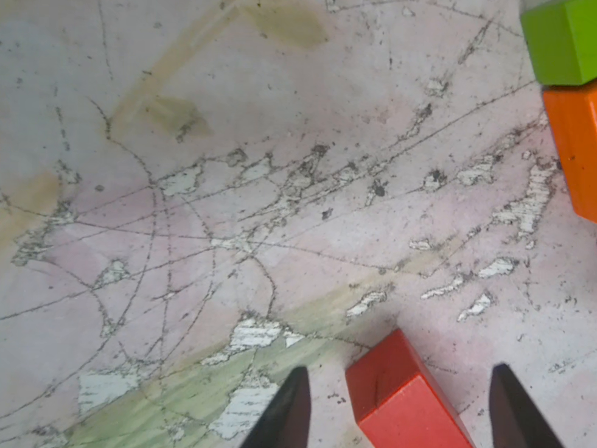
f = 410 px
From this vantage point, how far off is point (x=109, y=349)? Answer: 18 centimeters.
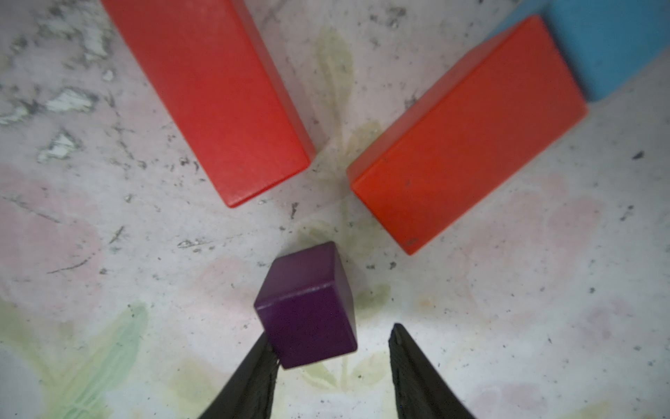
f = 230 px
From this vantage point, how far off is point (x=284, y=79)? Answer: 9 centimeters.
